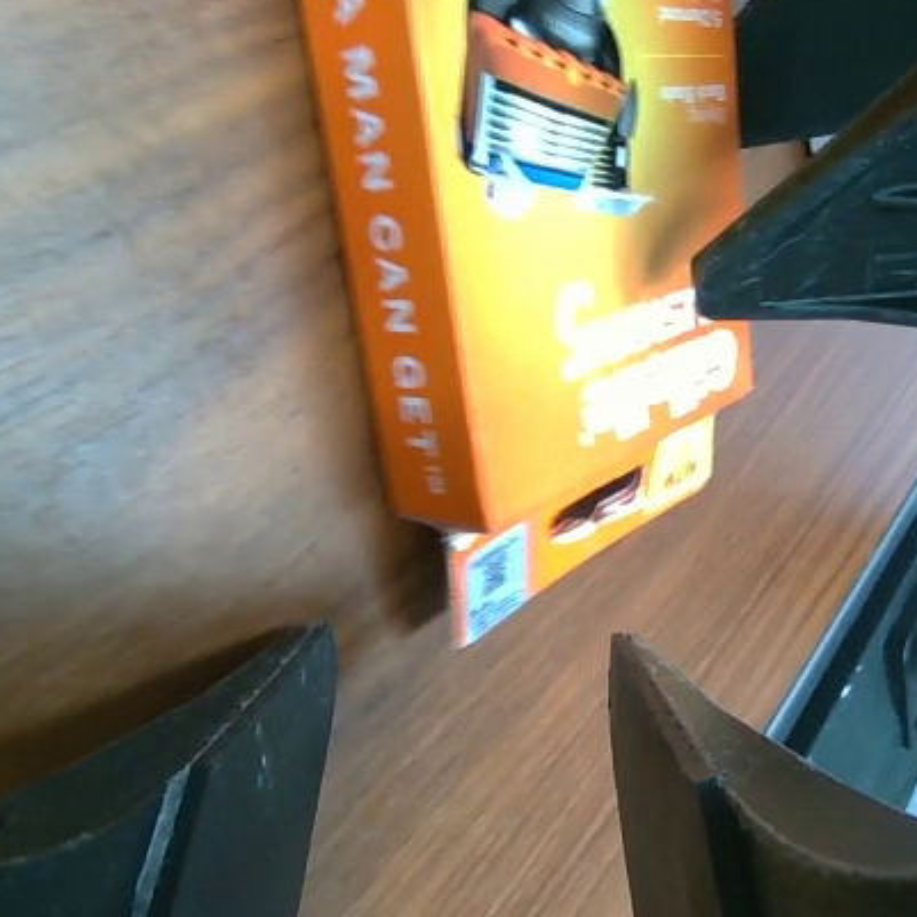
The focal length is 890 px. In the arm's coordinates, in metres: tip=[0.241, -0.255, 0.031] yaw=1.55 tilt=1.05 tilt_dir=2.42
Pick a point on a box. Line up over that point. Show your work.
Box: at (499, 570)
Spot straight below the gripper: (371, 625)
Gap right in the image: about 0.020 m
Gap up in the image: about 0.009 m
Image right, in the arm's axes = (cos(yaw), sin(yaw)) = (cos(1.55), sin(1.55)) = (0.021, 1.000)
Image up, in the arm's axes = (-sin(yaw), cos(yaw)) = (-1.000, 0.021)
Move = gap right * image right + gap up * image up = 0.020 * (0.021, 1.000) + 0.009 * (-1.000, 0.021) = (-0.009, 0.020) m
Target = tip + move = (0.241, -0.255) + (-0.009, 0.020) = (0.232, -0.235) m
Length of the move = sqrt((-0.009)^2 + 0.020^2) = 0.022 m
Lined up before the move (within 0.02 m)? 0.022 >= 0.02, so no
